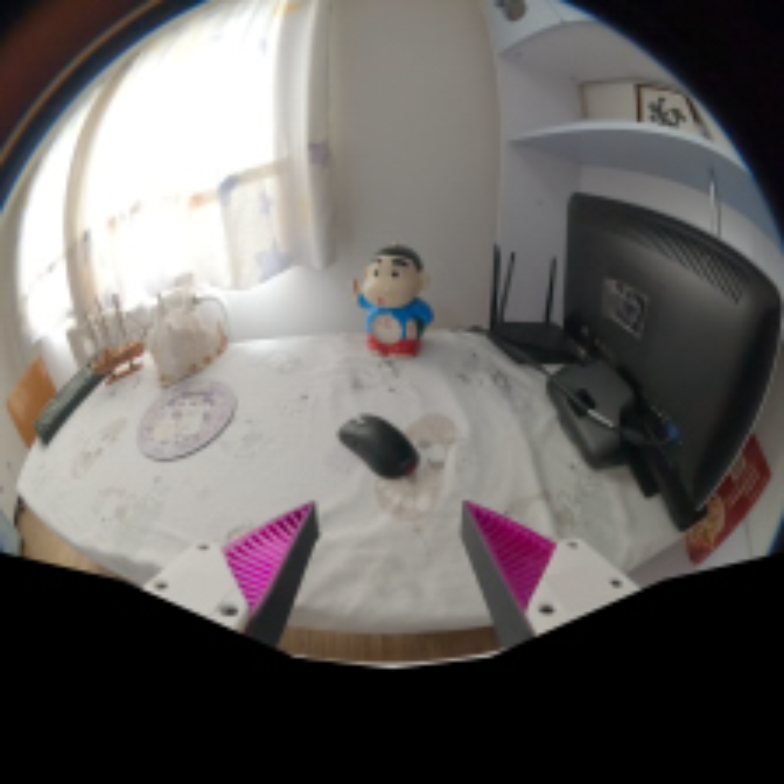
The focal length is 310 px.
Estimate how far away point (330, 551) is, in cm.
30.6
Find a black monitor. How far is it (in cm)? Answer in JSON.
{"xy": [621, 267], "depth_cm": 32.0}
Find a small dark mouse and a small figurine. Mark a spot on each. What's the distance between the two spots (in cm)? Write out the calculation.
Small dark mouse: pixel (386, 453), depth ≈ 39.8 cm
Small figurine: pixel (397, 323), depth ≈ 58.2 cm
Offset in the image plane ≈ 21.2 cm
Depth offset = 58.2 - 39.8 = 18.4 cm
Distance = sqrt(offset in the image plane^2 + depth offset^2) = sqrt(21.2^2 + 18.4^2) = 28.1 cm
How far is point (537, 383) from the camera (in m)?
0.568
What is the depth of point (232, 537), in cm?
30.7
